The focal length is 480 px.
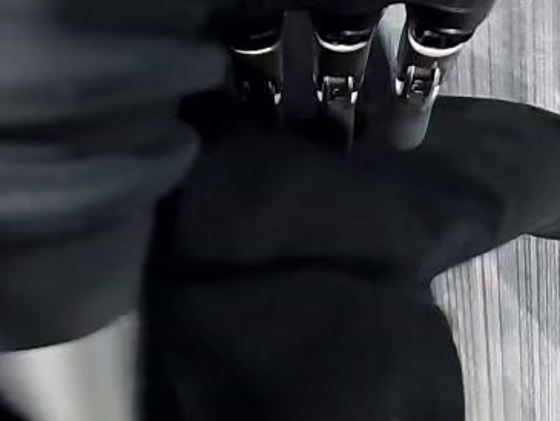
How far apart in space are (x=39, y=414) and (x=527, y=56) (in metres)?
0.48

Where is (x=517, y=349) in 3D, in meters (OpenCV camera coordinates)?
(0.252, 0.147, 0.493)

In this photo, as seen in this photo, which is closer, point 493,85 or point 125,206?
point 125,206

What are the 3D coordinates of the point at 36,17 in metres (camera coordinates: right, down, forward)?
(-0.022, -0.017, 0.048)

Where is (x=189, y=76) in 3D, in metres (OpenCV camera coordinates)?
(-0.012, -0.017, 0.066)

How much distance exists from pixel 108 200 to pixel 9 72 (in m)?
0.02

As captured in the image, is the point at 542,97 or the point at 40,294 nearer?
the point at 40,294

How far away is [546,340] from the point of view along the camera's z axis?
483mm

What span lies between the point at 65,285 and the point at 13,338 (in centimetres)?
1.1

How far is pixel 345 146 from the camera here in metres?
0.14

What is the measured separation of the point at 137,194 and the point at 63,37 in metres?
0.02

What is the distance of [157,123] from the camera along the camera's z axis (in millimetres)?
65

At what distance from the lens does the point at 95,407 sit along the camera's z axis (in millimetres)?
77

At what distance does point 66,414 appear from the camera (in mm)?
76

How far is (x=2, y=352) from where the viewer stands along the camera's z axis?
0.225 feet

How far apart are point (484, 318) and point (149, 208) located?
0.50 meters

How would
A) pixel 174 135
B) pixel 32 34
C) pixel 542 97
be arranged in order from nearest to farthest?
pixel 32 34 < pixel 174 135 < pixel 542 97

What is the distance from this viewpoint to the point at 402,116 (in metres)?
0.14

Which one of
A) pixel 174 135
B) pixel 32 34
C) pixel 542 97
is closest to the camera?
pixel 32 34

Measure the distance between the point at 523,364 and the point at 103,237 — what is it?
53.8 centimetres

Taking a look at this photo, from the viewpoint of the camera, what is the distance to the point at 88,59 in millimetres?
53

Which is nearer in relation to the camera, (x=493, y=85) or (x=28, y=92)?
(x=28, y=92)

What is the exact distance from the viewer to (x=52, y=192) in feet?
0.19
